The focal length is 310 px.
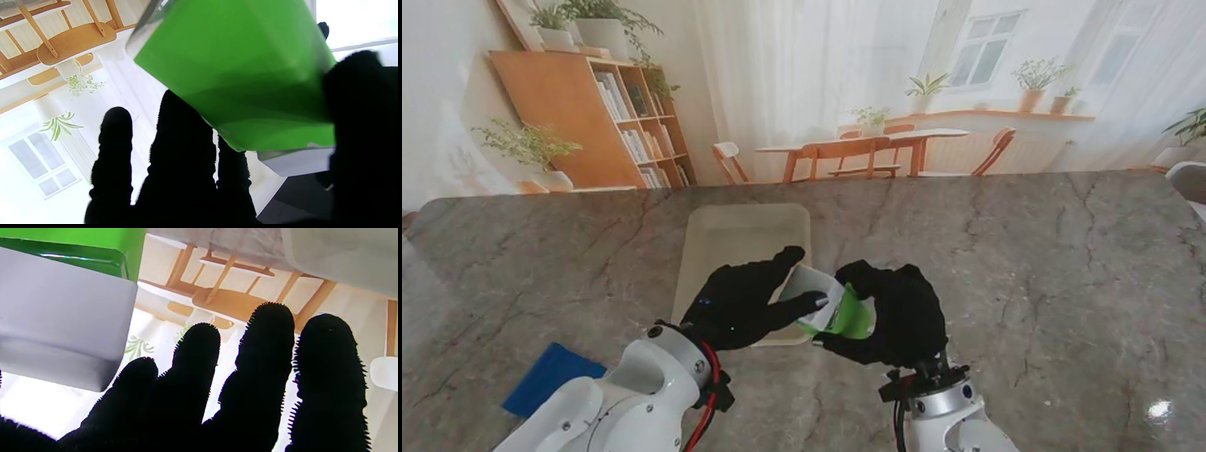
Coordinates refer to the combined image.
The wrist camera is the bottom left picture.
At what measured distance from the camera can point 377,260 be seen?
41.2 cm

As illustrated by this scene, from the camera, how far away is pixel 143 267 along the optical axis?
0.683 metres

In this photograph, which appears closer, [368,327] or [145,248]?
[368,327]

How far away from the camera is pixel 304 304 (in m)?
0.547

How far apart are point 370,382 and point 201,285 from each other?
0.315m

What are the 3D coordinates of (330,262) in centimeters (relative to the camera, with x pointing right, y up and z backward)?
(16.8, 10.2, -43.6)

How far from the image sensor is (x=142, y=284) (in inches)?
26.21

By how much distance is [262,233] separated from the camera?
1.592ft

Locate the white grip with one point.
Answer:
[45, 316]

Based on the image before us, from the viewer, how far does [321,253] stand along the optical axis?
1.443ft

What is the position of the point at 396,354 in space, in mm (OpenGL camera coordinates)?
(262, -17, -480)

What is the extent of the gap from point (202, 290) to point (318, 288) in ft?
0.651

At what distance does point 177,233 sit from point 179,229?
2.3 cm

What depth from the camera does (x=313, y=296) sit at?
549 mm

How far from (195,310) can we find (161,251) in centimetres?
18.2

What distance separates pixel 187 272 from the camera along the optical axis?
65.3 centimetres

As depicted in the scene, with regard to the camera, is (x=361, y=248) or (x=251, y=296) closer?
(x=361, y=248)

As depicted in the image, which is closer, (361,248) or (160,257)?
(361,248)
